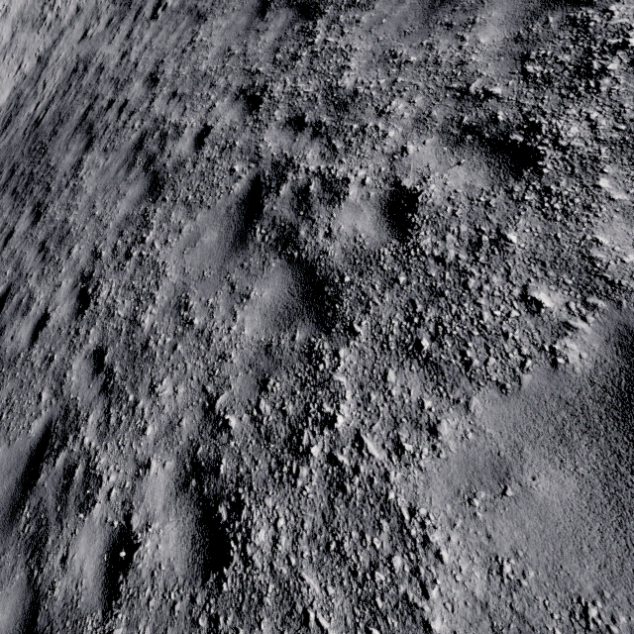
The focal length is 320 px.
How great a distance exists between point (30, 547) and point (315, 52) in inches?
289

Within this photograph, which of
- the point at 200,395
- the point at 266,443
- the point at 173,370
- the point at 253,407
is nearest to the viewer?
the point at 266,443

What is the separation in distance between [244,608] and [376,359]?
6.62ft

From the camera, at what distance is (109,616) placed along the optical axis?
2641 millimetres

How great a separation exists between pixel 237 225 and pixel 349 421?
2.82m

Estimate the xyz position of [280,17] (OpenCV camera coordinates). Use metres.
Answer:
(-0.68, -5.64, 5.97)

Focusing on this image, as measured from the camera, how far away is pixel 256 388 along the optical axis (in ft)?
9.63

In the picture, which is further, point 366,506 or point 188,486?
point 188,486

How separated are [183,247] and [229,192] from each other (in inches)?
38.5

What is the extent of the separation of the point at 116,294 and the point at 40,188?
19.6ft

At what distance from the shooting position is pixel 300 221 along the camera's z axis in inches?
141

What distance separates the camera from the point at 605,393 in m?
1.89

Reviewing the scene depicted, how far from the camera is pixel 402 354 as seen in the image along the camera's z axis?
2.50 meters

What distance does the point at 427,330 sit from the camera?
2494 millimetres

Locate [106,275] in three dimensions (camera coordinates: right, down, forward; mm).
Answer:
(-3253, -635, 4898)

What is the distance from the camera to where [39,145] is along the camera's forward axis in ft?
31.0

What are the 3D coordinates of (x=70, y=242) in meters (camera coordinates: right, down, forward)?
(-4.62, -1.40, 5.95)

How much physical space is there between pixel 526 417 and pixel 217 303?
3039mm

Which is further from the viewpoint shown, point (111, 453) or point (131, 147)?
point (131, 147)

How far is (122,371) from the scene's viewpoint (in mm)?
3828

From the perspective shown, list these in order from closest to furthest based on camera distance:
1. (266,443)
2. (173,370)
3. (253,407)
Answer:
(266,443) < (253,407) < (173,370)

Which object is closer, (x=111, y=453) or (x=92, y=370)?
(x=111, y=453)

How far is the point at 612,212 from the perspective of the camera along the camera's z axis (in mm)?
2277
